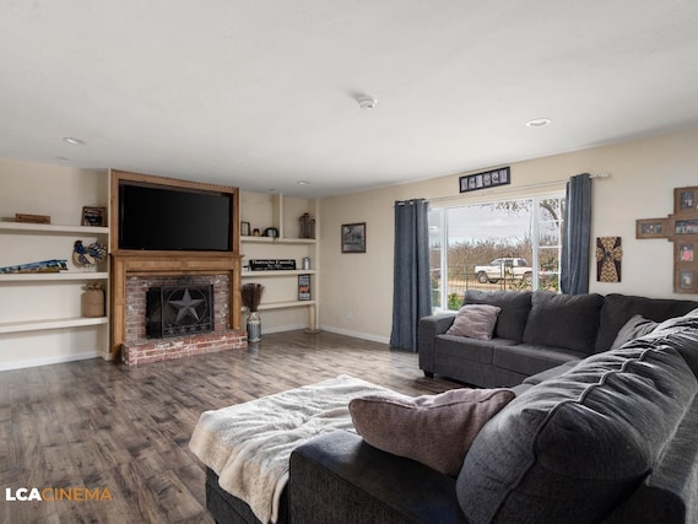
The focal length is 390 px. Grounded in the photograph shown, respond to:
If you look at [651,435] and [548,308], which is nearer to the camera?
[651,435]

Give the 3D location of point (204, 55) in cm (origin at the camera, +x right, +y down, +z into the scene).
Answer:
(-78, -111, 211)

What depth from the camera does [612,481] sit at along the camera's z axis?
0.69 meters

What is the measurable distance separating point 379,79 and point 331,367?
3.15 meters

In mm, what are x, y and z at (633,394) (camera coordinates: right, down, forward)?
(655, 305, 875)

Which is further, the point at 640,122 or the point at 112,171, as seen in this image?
the point at 112,171

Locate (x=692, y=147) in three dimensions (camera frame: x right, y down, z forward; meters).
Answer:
(2.86, -0.95, 3.16)

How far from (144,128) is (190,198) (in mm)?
2191

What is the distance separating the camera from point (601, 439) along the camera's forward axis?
71cm

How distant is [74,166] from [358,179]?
3.45m

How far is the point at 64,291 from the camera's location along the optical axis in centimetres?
478

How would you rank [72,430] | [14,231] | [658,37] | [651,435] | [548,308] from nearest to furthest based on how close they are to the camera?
[651,435], [658,37], [72,430], [548,308], [14,231]

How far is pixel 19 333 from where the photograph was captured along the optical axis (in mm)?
4508

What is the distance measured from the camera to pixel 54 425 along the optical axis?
2.96m

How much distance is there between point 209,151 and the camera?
3973 mm

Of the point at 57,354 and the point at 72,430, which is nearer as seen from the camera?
the point at 72,430

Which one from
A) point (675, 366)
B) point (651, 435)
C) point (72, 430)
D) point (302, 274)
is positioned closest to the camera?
point (651, 435)

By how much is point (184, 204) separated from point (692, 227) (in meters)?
5.58

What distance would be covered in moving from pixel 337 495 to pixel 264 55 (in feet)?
6.81

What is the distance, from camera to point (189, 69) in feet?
7.45

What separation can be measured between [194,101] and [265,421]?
2.18m

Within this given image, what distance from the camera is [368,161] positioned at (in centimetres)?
432

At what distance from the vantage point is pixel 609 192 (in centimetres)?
360
